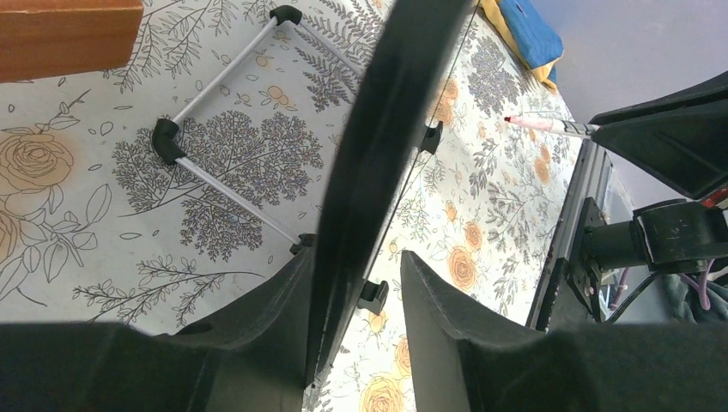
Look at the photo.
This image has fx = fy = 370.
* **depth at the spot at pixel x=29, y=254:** 155 mm
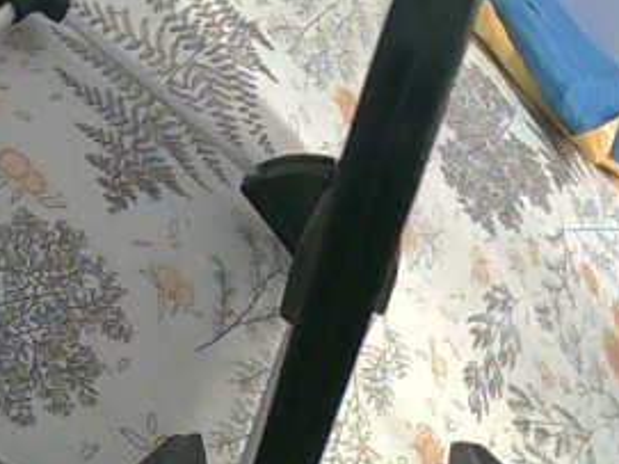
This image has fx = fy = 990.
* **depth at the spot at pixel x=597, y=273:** 618 mm
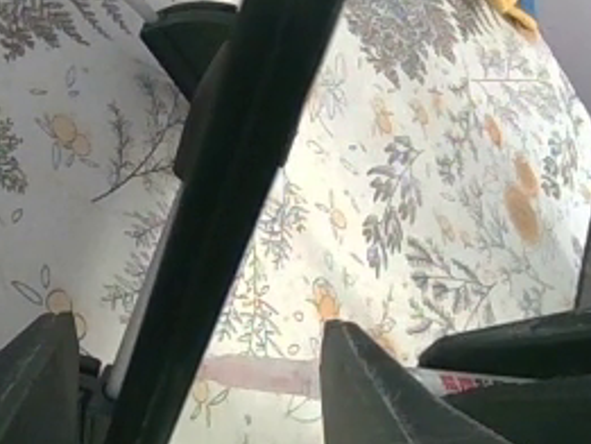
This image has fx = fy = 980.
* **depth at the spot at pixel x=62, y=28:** 324 mm
